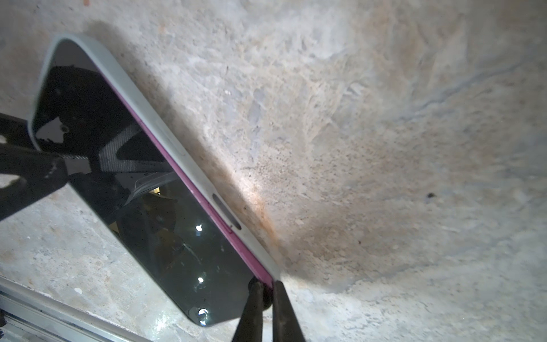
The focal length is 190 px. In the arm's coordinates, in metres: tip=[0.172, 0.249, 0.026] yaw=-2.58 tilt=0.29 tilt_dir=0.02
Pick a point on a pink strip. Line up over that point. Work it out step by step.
Pink strip: pixel (257, 268)
Spot straight below the gripper: (269, 268)
Error right in the image ~ -0.003 m
Error up in the image ~ 0.011 m
Image right, in the arm's axes = (cos(yaw), sin(yaw)) = (cos(-2.58), sin(-2.58)) = (-0.846, -0.533)
Image up, in the arm's axes = (-sin(yaw), cos(yaw)) = (0.533, -0.846)
Move = error right * image right + error up * image up = -0.003 * (-0.846, -0.533) + 0.011 * (0.533, -0.846) = (0.008, -0.008) m
Goal = tip + move = (0.172, 0.249) + (0.008, -0.008) = (0.180, 0.241) m
Distance to move = sqrt(0.008**2 + (-0.008)**2) = 0.011 m
Lined up before moving (within 0.02 m)? 0.011 < 0.02, so yes
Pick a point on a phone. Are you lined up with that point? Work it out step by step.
Phone: pixel (135, 175)
Spot straight below the gripper: (269, 268)
Error right in the image ~ -0.068 m
Error up in the image ~ 0.051 m
Image right, in the arm's axes = (cos(yaw), sin(yaw)) = (cos(-2.58), sin(-2.58)) = (-0.846, -0.533)
Image up, in the arm's axes = (-sin(yaw), cos(yaw)) = (0.533, -0.846)
Move = error right * image right + error up * image up = -0.068 * (-0.846, -0.533) + 0.051 * (0.533, -0.846) = (0.085, -0.007) m
Goal = tip + move = (0.172, 0.249) + (0.085, -0.007) = (0.257, 0.242) m
Distance to move = sqrt(0.085**2 + (-0.007)**2) = 0.085 m
Lined up (within 0.02 m)? 0.085 >= 0.02, so no
